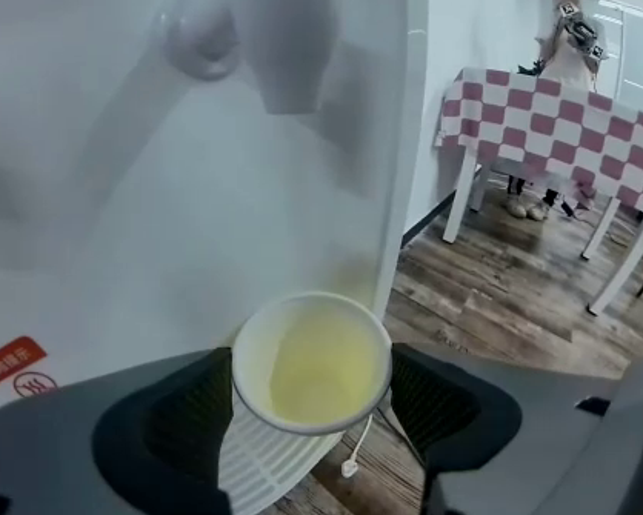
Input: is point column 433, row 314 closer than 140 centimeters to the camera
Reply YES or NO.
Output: YES
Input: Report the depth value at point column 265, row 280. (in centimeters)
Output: 10.1 centimeters
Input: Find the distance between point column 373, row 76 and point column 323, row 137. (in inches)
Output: 1.4 inches
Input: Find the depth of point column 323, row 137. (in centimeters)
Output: 8.4 centimeters
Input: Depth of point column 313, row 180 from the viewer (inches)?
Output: 3.6 inches
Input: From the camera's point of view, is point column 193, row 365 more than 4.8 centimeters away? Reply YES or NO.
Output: YES
